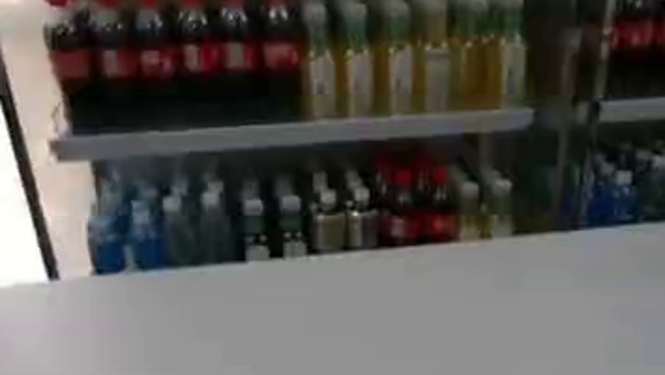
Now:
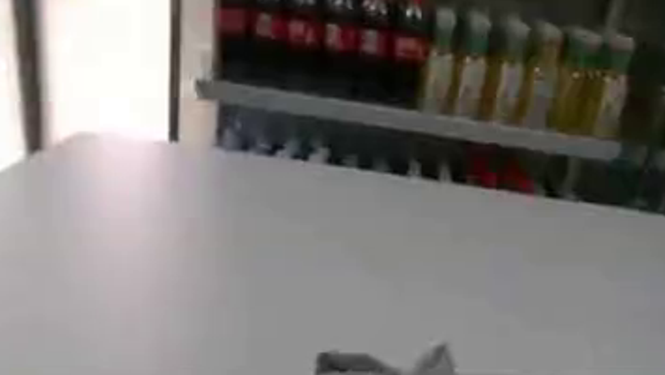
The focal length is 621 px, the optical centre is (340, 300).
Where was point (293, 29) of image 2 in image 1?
[145, 60]
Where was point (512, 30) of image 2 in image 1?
[390, 11]
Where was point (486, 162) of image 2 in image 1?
[394, 159]
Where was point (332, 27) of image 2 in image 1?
[190, 48]
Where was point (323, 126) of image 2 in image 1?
[210, 158]
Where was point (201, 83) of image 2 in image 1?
[56, 144]
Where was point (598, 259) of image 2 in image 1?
[588, 340]
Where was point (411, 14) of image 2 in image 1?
[275, 15]
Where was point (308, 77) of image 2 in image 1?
[177, 110]
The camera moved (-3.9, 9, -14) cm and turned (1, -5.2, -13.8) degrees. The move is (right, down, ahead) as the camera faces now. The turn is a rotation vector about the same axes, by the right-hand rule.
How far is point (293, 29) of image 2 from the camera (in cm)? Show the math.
In image 1: (145, 60)
Lens distortion: small
Without the rotation = (145, 60) rotated by (-1, 5.2, 13.8) degrees = (265, 45)
Disparity in x = 265 − 293 = -28 px
Pixels from centre = 265 − 340 = -75 px
Depth = (focal length × move right − pixels from centre × move ahead) ÷ disparity = (621 × (-3.9) − (-75) × (-14)) ÷ (-28) = (-2421.9 − 1050) ÷ (-28) = -3471.9 ÷ (-28) = 124.0 cm
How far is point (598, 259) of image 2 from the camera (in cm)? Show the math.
In image 1: (588, 340)
Lens distortion: small
Without the rotation = (588, 340) rotated by (-1, 5.2, 13.8) degrees = (637, 420)
Disparity in y = 420 − 259 = 161 px
Pixels from centre = 420 − 300 = 120 px
Depth = (focal length × move down − pixels from centre × move ahead) ÷ disparity = (621 × 9 − 120 × (-14)) ÷ 161 = (5589 − (-1680)) ÷ 161 = 7269 ÷ 161 = 45.1 cm
